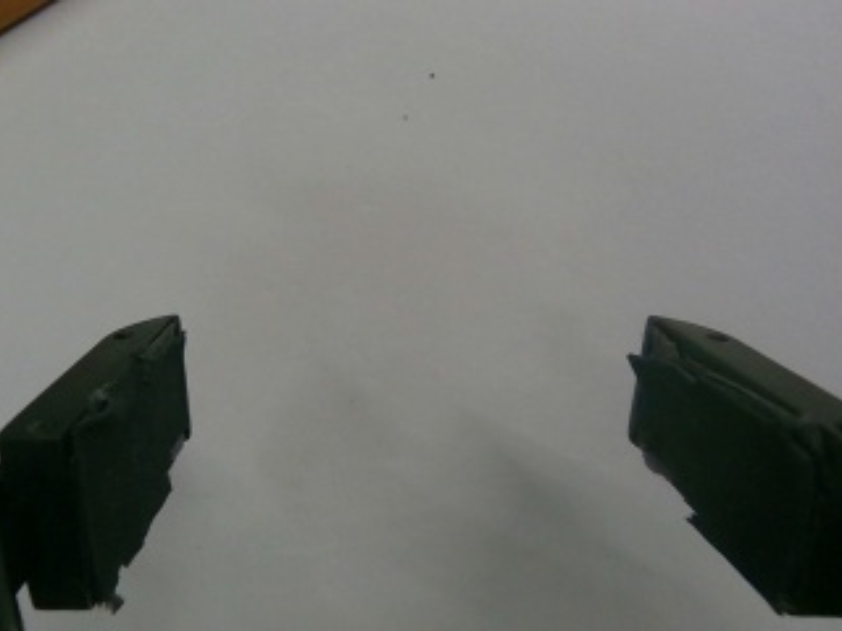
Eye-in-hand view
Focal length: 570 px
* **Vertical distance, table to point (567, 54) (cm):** 0.0
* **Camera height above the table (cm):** 12.2
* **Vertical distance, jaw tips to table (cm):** 2.2
